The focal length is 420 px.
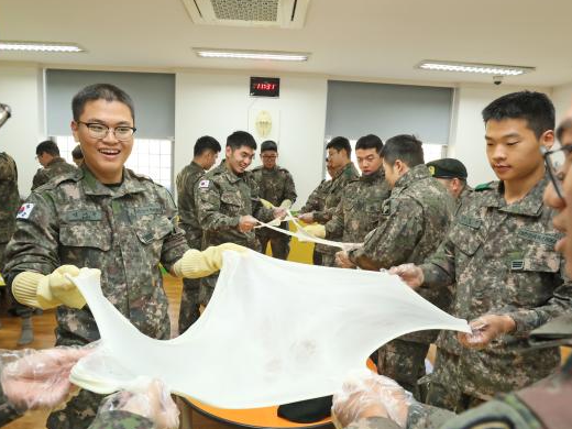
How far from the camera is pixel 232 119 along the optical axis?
20.5 ft

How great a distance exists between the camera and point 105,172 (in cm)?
159

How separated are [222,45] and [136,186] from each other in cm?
375

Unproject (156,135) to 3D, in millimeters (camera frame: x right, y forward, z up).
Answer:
(-1962, 6246, 1188)

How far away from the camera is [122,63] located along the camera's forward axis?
587cm

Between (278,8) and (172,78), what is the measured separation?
307cm

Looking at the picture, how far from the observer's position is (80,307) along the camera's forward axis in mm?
1284

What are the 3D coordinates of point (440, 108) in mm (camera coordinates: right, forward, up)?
(2407, 6650, 1654)

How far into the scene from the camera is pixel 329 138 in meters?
6.47

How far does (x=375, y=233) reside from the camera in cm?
255

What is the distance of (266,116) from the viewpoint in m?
6.27

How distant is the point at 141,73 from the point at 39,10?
226cm

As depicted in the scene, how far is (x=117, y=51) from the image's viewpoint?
5.25 meters

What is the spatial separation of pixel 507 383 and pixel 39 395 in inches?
59.0

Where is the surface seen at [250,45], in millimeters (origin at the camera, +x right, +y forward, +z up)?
(-424, 4901, 1972)

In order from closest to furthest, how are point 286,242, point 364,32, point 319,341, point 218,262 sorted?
point 319,341, point 218,262, point 364,32, point 286,242

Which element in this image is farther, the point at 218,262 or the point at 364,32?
the point at 364,32

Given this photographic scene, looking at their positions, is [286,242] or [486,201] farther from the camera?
[286,242]

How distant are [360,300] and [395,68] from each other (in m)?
5.03

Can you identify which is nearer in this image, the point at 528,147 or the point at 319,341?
the point at 319,341

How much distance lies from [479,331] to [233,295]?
2.64 feet

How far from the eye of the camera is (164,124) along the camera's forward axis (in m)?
6.25

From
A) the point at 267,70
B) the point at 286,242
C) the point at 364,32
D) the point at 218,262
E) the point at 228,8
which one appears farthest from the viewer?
the point at 267,70
